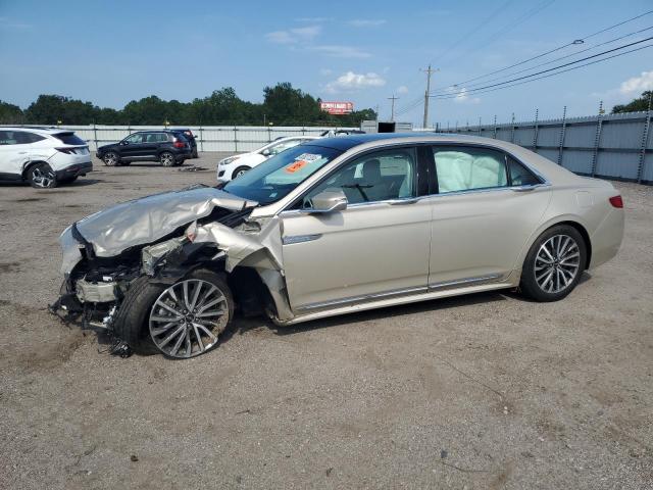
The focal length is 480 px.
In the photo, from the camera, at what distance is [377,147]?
4.22m

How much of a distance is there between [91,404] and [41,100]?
281ft

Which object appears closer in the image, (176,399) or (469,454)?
(469,454)

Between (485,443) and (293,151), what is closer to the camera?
(485,443)

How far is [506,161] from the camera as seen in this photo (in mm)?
4707

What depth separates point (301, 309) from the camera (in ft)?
12.9

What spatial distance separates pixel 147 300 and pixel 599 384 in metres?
3.27

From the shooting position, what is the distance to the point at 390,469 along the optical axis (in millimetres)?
2578

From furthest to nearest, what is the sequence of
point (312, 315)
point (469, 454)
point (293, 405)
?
point (312, 315)
point (293, 405)
point (469, 454)

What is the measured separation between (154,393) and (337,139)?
2.78m

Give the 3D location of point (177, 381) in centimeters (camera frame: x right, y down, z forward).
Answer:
(-107, 97, 346)

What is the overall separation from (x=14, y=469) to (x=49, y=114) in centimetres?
8248

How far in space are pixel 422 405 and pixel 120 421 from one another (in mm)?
1910

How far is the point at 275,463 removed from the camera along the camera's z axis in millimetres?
2623

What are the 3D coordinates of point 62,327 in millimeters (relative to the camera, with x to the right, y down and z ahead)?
(-2362, 736, 4340)

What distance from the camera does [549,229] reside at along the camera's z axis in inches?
185

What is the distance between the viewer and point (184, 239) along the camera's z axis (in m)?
3.78

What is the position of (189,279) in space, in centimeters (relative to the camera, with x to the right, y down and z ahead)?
(-103, 26, 364)

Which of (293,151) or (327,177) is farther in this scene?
(293,151)

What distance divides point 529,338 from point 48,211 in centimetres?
1011

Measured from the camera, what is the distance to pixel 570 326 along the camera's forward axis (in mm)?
4363

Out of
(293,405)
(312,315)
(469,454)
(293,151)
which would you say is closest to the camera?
(469,454)

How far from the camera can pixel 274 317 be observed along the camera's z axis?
3.96 metres
